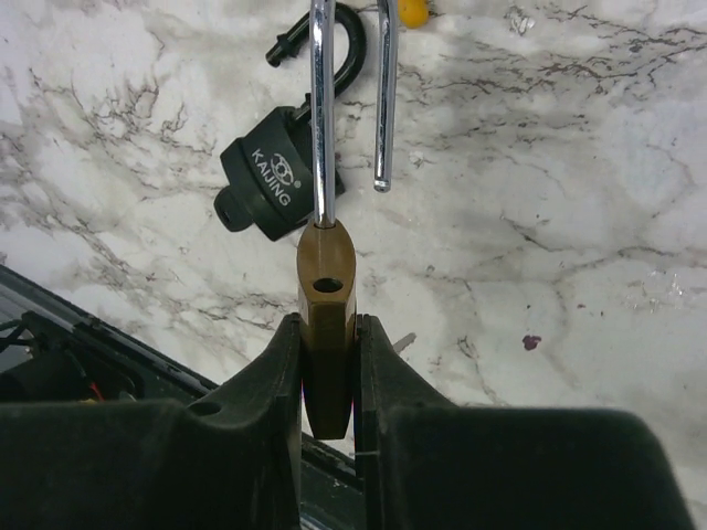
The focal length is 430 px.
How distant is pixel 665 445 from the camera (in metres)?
0.195

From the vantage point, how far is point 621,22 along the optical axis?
6.00 inches

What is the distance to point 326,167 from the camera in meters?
0.129

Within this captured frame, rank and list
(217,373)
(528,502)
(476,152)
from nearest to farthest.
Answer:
(528,502) → (476,152) → (217,373)

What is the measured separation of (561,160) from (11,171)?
0.473 meters

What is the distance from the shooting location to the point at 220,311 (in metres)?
0.321

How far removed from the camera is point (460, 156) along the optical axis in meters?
0.196

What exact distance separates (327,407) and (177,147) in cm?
23.4

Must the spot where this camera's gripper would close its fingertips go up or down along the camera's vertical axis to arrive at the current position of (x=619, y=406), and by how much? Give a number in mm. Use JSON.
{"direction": "down", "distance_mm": 45}

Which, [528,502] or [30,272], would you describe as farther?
[30,272]

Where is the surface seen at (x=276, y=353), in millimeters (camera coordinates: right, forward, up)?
(-20, 106, -21)

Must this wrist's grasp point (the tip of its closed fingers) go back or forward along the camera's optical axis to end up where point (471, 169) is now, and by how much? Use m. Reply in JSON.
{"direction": "forward", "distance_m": 0.047}

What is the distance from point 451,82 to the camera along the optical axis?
18.7cm

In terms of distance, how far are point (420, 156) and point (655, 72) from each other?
0.310ft

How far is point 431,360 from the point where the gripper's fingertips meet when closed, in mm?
110

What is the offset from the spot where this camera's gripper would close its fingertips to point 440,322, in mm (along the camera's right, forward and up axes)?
(50, 83, -10)

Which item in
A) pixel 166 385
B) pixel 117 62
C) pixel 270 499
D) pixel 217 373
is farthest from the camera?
pixel 166 385

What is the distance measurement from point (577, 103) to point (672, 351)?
11.1cm

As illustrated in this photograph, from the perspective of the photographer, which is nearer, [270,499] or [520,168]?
[270,499]

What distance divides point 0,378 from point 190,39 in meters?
0.369

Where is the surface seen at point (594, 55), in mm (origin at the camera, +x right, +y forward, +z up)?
(89, 159, 79)

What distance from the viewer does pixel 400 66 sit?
19.6 cm

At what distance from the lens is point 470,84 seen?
184 mm

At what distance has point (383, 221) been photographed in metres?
0.227

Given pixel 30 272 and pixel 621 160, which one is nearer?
pixel 621 160

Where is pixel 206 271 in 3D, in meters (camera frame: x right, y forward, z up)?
(-0.109, 0.314, -0.002)

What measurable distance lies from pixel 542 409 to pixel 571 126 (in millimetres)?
168
